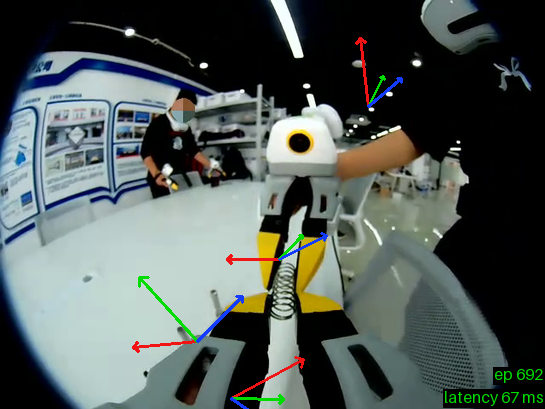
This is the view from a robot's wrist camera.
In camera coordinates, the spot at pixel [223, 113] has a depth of 2.71 metres.
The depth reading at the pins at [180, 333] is 0.17 metres.
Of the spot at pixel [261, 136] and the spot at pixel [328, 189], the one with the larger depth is the spot at pixel [261, 136].
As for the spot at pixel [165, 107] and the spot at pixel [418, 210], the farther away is the spot at pixel [418, 210].
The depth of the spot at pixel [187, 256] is 0.45 metres.
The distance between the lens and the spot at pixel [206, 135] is 2.35 metres.
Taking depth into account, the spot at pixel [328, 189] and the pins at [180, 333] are 0.25 metres apart.
